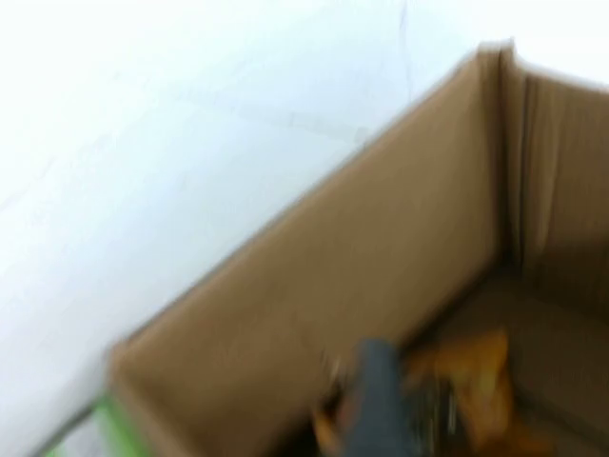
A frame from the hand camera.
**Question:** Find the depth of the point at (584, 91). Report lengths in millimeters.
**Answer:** about 310 millimeters

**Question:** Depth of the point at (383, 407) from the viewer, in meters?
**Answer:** about 0.085 meters

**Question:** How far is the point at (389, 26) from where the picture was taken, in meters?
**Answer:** about 0.316 meters

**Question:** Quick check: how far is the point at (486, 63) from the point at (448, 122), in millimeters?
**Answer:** about 39 millimeters

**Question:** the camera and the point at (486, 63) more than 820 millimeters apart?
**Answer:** nope

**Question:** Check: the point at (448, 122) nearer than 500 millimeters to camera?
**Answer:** yep

